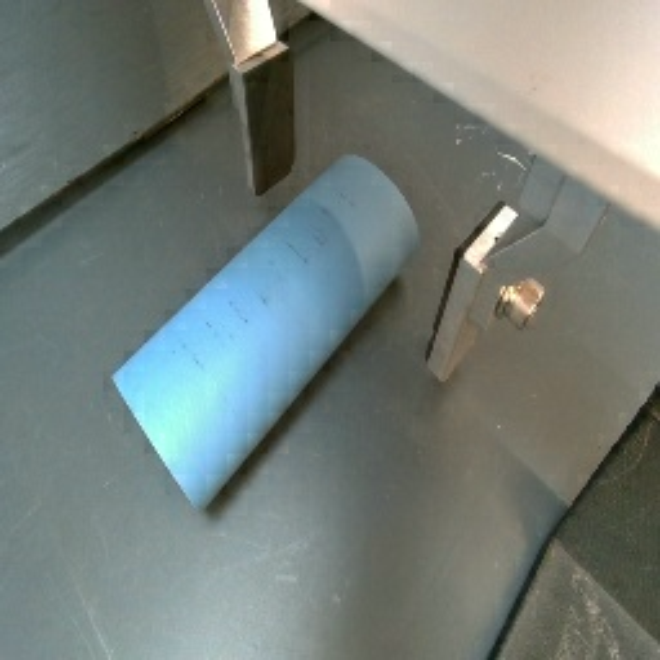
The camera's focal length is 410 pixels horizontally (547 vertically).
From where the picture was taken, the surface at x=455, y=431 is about 13.2 cm away.
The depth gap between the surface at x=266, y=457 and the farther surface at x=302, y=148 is 6.3 cm.
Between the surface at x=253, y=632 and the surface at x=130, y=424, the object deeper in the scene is the surface at x=130, y=424.
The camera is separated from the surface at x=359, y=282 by 13.1 cm.
